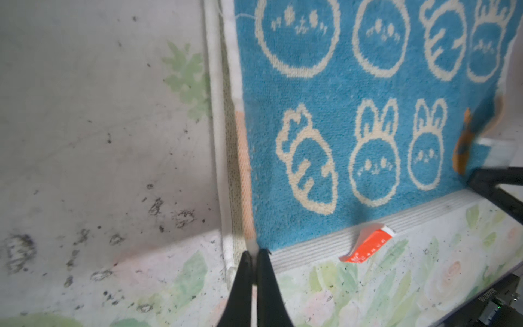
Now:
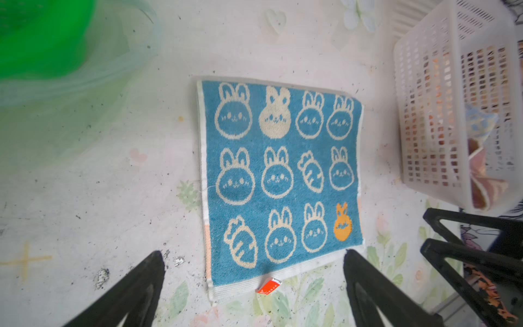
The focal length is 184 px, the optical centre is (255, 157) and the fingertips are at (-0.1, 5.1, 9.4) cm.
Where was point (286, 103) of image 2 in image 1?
out of view
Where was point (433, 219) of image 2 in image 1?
out of view
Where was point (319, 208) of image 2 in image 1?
[439, 111]
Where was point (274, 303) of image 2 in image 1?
[339, 275]
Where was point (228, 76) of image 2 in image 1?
out of view
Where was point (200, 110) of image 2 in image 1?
out of view
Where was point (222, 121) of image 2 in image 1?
out of view
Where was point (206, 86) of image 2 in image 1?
out of view
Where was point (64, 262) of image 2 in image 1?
out of view
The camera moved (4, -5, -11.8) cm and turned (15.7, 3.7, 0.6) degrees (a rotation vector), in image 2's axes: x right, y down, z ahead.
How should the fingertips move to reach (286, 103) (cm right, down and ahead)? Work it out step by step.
Match in image 1: out of view, so can't triangulate
Depth by eye ~ 25.8 cm
Right of the camera ~ 4.4 cm
Down from the camera ~ -7.1 cm
Offset = (right, down, depth) - fingertips = (4.4, -7.1, 25.8) - (-0.1, 5.1, 9.4) = (4.5, -12.2, 16.4) cm
Would closing now pinch that exact spot? no
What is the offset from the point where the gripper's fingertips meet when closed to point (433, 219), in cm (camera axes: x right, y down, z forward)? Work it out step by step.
Match in image 1: out of view, so can't triangulate
Depth by eye ~ 22.5 cm
Right of the camera ~ 21.9 cm
Down from the camera ~ 7.1 cm
Offset = (right, down, depth) - fingertips = (21.9, 7.1, 22.5) - (-0.1, 5.1, 9.4) = (22.0, 2.0, 13.1) cm
Would closing now pinch that exact spot? no
